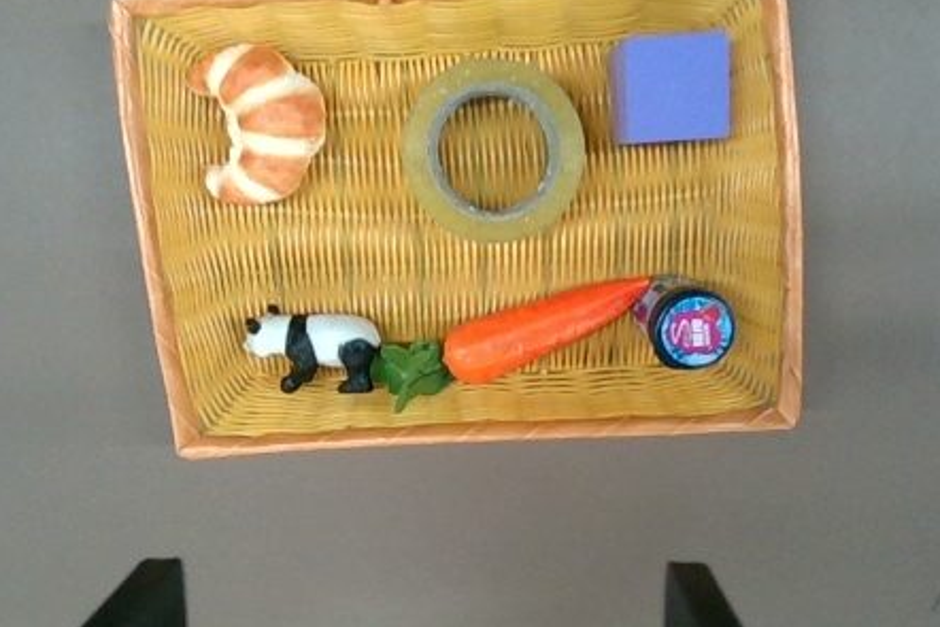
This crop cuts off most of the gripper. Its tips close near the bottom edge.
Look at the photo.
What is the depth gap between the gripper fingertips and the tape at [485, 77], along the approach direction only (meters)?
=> 0.341 meters
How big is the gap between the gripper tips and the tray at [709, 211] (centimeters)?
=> 43.1 centimeters
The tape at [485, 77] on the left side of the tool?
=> No
